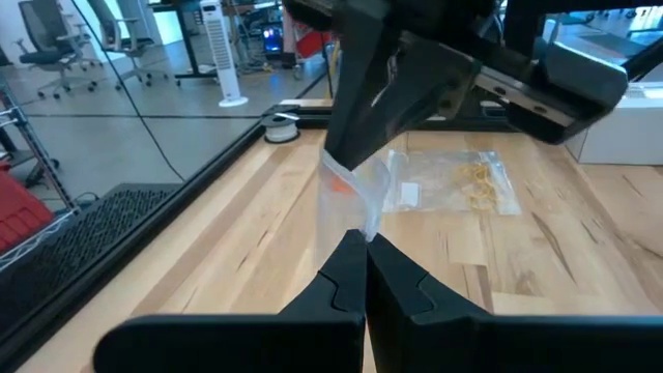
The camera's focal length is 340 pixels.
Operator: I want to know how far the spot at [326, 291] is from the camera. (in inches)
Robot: 2.6
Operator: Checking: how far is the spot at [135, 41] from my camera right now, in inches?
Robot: 172.4
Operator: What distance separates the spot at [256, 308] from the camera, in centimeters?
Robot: 29.2
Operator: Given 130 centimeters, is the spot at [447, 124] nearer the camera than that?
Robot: yes
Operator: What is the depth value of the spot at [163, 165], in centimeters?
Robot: 236.8
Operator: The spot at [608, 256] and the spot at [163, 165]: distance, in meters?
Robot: 2.540
